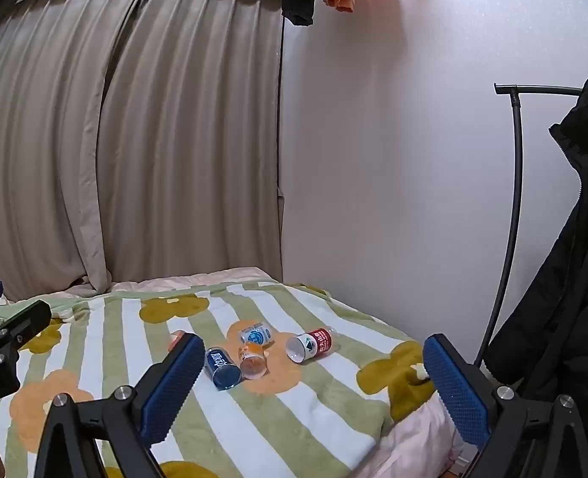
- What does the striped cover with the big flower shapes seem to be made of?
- It seems to be made of fabric.
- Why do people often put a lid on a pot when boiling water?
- A lid traps heat, so the water boils faster.
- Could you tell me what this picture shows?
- It shows a robot gripper's view of a bed with a striped, flower-patterned cover and several small cans and bottles lying on it, beside a curtain and a pale wall.
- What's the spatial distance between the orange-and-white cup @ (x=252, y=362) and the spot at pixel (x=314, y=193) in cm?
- 82.2 cm
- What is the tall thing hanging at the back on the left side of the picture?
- It is a long grey-brown curtain.
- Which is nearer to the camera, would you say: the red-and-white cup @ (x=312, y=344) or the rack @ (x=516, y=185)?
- The rack
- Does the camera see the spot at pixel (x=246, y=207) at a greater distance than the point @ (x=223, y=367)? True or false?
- True
